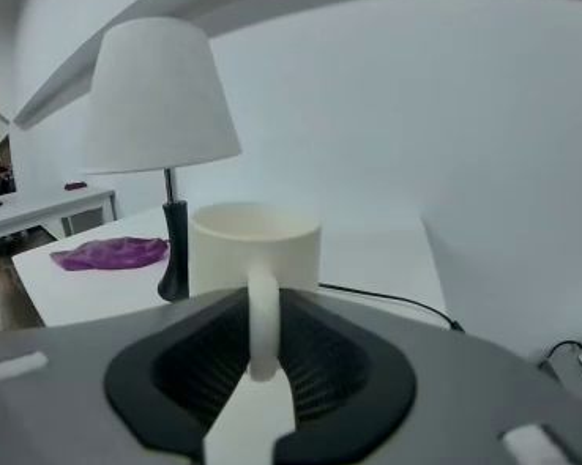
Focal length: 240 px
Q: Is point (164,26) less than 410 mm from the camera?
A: Yes.
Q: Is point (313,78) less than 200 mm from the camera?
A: No.
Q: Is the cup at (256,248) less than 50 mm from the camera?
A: No.
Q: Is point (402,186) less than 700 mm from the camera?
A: Yes.
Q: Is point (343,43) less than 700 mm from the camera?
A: Yes.
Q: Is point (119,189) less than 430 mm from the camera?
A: No.
